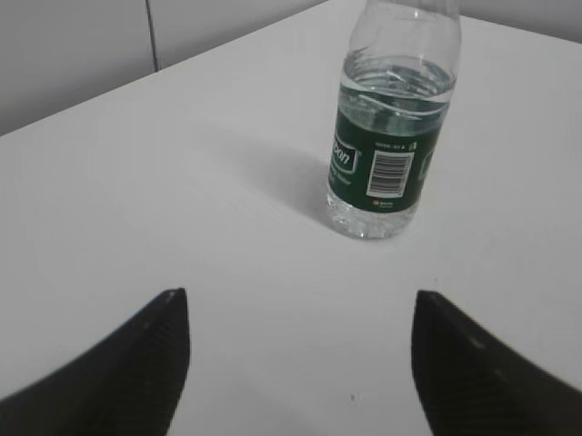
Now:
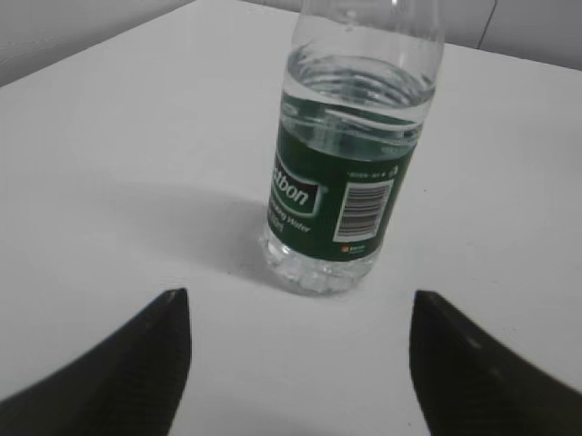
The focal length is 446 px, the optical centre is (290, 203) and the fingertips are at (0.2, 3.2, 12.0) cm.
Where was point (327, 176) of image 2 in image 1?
[362, 144]
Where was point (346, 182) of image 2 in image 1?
[374, 149]
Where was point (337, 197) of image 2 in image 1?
[368, 161]
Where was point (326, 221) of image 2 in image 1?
[361, 178]
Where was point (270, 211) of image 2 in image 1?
[329, 167]
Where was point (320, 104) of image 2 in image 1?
[364, 93]
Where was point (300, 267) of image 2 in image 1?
[347, 214]
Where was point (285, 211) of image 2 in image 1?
[335, 168]
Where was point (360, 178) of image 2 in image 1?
[384, 148]
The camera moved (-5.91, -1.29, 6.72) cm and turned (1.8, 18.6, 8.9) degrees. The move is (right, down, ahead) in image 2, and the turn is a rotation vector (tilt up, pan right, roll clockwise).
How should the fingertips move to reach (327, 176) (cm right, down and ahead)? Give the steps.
Match in image 1: (362, 144)
Lens distortion: small
Corrected for the turn = (362, 144) rotated by (-1.8, -18.6, -8.9) degrees = (208, 159)
Parallax in x = 208 - 327 = -119 px
Pixels from centre = 208 - 290 = -82 px
Depth = (focal length × move right - pixels from centre × move ahead) / parallax = (446 × (-5.91) - (-82) × 6.72) / (-119) = (-2635.86 - (-551.04)) / (-119) = -2084.82 / (-119) = 17.5 cm
Right of the camera = (x - centre x) × depth / focal length = (327 - 290) × 17.5 / 446 = 1.5 cm
Down from the camera = (y - centre y) × depth / focal length = (176 - 203) × 17.5 / 446 = -1.1 cm
From the fingertips = (right, down, depth) - fingertips = (1.5, -1.1, 17.5) - (0.2, 3.2, 12.0) = (1.3, -4.3, 5.5) cm
Between the fingers? no
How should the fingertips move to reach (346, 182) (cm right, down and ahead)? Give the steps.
Match in image 1: (374, 149)
Lens distortion: small
Corrected for the turn = (374, 149) rotated by (-1.8, -18.6, -8.9) degrees = (220, 162)
Parallax in x = 220 - 346 = -126 px
Pixels from centre = 220 - 290 = -70 px
Depth = (focal length × move right - pixels from centre × move ahead) / parallax = (446 × (-5.91) - (-70) × 6.72) / (-126) = (-2635.86 - (-470.4)) / (-126) = -2165.46 / (-126) = 17.2 cm
Right of the camera = (x - centre x) × depth / focal length = (346 - 290) × 17.2 / 446 = 2.2 cm
Down from the camera = (y - centre y) × depth / focal length = (182 - 203) × 17.2 / 446 = -0.8 cm
From the fingertips = (right, down, depth) - fingertips = (2.2, -0.8, 17.2) - (0.2, 3.2, 12.0) = (2.0, -4.0, 5.2) cm
Between the fingers? no
